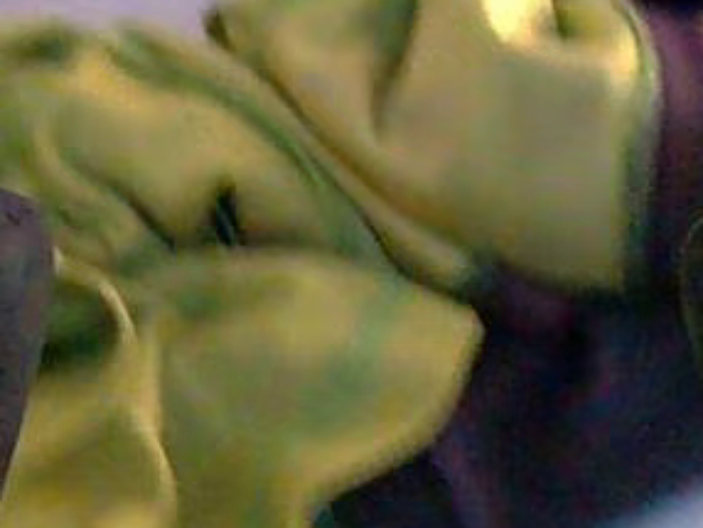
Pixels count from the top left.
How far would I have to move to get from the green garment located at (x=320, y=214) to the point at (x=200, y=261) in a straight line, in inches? 1.1 inches.
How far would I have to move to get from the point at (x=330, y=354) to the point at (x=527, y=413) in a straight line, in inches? 1.6 inches.
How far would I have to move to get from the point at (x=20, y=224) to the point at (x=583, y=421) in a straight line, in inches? 5.3 inches.
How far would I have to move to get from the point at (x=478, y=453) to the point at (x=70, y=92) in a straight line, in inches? 4.6 inches.
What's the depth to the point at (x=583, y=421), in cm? 19.5 centimeters.
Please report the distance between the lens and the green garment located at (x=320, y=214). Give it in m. 0.214 meters.
